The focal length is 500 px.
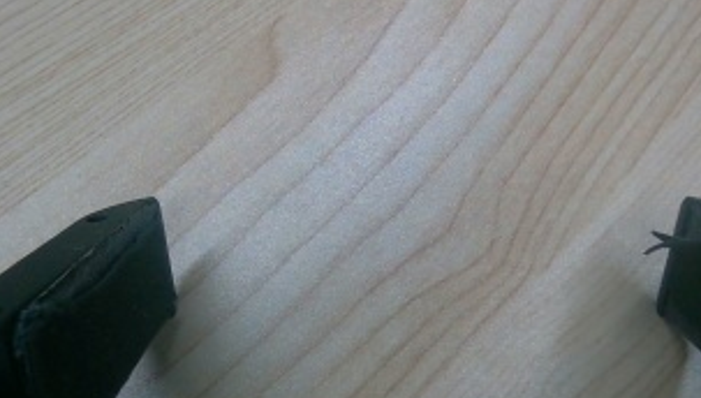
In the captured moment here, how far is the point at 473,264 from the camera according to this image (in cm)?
10.1

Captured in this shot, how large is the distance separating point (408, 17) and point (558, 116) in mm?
44

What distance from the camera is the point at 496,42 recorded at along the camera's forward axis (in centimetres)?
12.2

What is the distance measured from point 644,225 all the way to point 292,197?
0.245 ft

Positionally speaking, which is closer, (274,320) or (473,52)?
(274,320)

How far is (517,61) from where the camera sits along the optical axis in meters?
0.120

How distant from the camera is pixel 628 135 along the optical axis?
111mm

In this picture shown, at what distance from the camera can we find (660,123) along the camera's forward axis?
11.2cm

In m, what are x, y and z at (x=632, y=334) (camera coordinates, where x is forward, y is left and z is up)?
(0.094, -0.055, -0.026)

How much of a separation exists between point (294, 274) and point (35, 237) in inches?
2.17

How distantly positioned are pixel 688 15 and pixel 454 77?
6.3cm

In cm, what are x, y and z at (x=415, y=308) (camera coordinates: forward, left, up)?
(9.8, -1.3, -2.2)

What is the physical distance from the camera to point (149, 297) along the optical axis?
8.1 cm

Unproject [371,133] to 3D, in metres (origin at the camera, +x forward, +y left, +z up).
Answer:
(0.114, -0.005, 0.015)

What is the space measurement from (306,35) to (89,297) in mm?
83

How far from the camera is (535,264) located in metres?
0.100

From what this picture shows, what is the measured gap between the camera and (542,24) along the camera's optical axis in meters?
0.124

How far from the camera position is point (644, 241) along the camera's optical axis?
0.101 meters

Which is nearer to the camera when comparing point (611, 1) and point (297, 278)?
point (297, 278)

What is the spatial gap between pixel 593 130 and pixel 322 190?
2.46 inches

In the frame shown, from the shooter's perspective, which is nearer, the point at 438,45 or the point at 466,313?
the point at 466,313
